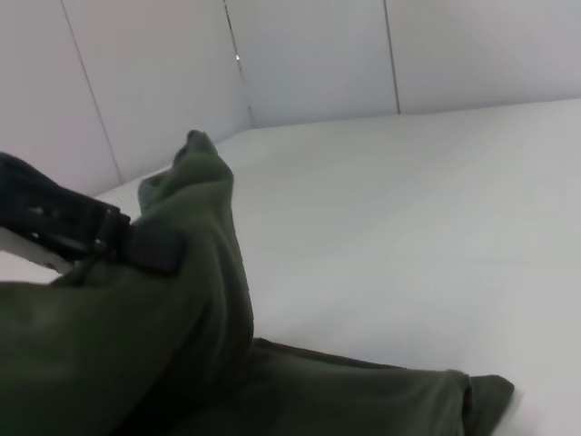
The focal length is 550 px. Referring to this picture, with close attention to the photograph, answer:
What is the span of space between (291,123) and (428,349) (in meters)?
0.929

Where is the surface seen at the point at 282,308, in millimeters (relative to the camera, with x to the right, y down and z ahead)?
(-11, 70, 439)

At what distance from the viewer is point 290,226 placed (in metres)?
0.622

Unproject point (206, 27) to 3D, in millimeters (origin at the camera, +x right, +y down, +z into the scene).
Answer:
(-189, -407, 1169)

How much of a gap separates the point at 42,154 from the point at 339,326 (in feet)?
2.343

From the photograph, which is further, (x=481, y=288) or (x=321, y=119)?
(x=321, y=119)

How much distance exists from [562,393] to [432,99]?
79.1 centimetres

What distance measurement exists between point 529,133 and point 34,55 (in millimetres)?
766

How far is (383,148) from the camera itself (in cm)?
86.0

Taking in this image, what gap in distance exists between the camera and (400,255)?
487mm

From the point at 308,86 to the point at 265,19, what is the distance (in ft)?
0.535

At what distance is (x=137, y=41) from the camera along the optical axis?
1.043 metres

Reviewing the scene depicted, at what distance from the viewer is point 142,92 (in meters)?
1.062

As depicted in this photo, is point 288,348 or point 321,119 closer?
point 288,348

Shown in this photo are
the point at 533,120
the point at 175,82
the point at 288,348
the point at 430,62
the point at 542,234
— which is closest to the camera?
the point at 288,348

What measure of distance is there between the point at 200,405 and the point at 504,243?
11.27 inches

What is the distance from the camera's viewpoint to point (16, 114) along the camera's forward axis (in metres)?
0.879

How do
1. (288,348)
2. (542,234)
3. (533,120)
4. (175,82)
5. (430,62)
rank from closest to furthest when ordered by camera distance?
(288,348), (542,234), (533,120), (430,62), (175,82)

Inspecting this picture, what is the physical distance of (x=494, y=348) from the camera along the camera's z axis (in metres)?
0.335

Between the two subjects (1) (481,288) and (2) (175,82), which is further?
(2) (175,82)

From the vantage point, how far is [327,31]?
3.528 feet

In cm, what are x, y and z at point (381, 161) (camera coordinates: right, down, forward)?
(12.4, -8.6, 79.6)

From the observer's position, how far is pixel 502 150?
0.719m
